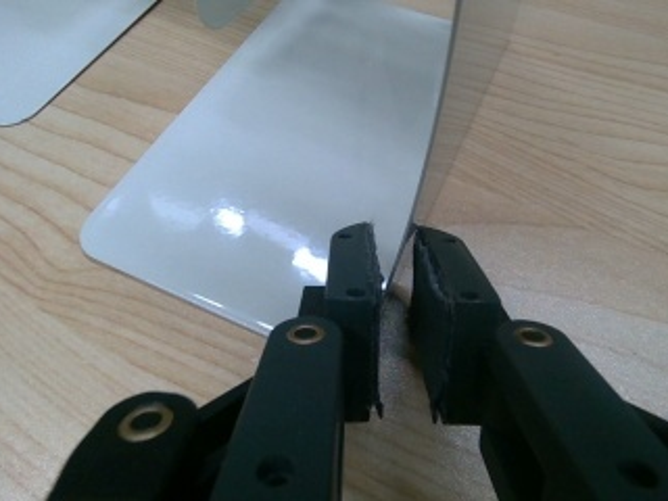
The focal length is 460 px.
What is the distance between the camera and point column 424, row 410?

99 millimeters

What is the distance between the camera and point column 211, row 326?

113 millimeters

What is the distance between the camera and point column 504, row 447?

65 millimeters

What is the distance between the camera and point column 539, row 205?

126 millimeters

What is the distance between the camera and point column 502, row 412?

66 millimeters

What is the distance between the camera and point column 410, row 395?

101 millimeters

